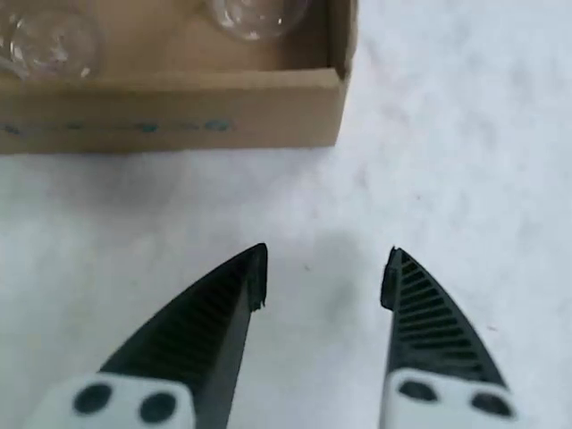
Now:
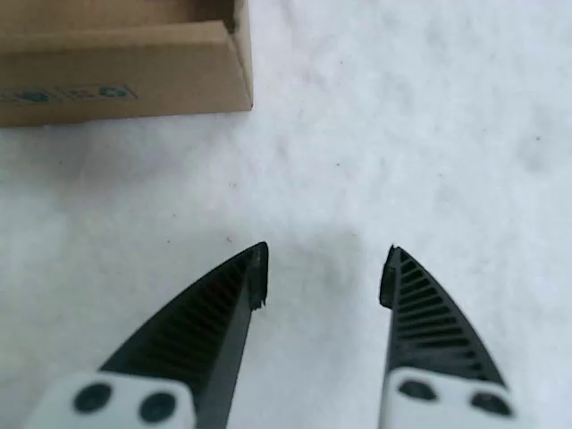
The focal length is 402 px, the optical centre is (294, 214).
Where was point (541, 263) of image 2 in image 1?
out of view
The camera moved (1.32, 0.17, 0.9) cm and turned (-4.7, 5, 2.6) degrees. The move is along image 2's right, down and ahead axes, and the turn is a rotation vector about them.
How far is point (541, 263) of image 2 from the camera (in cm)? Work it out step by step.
Match in image 1: out of view, so can't triangulate
Depth ≈ 17.1 cm
